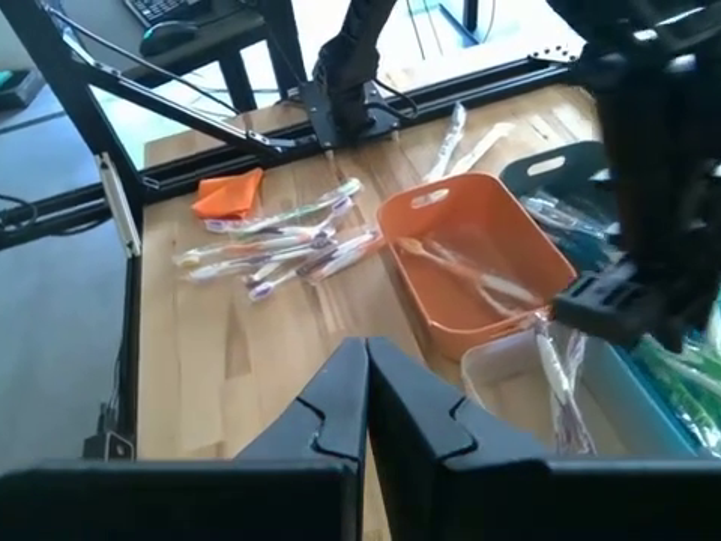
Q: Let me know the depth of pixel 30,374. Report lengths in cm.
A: 162.3 cm
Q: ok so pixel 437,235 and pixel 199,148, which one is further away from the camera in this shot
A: Pixel 199,148
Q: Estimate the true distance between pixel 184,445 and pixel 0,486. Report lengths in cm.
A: 50.5 cm
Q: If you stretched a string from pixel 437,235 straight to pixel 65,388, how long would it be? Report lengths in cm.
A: 151.8 cm
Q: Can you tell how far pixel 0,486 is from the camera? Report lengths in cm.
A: 3.3 cm
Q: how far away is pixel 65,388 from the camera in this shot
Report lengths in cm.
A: 156.9 cm
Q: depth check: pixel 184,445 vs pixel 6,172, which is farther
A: Pixel 6,172
